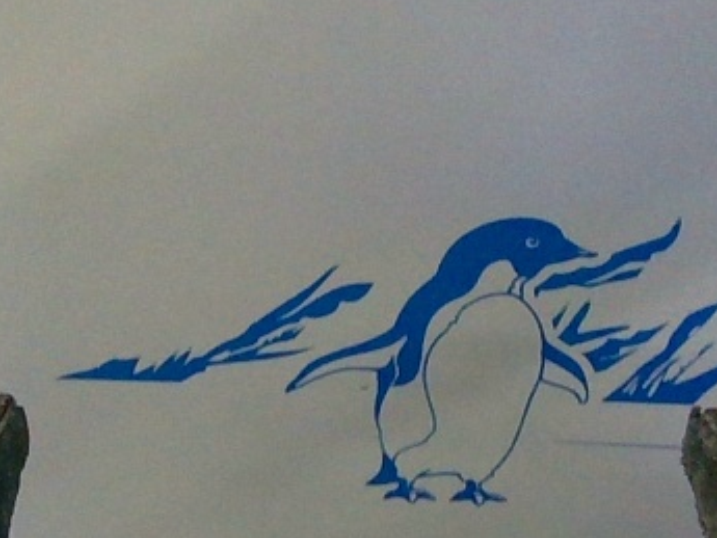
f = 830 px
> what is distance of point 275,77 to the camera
About 23.0 cm
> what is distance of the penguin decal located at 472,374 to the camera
About 28.5 cm
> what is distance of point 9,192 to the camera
About 24.7 cm
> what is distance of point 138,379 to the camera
About 28.5 cm
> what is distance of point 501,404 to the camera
About 29.3 cm
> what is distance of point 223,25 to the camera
About 22.2 cm
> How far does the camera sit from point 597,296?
About 27.5 cm
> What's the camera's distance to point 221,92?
About 23.1 cm
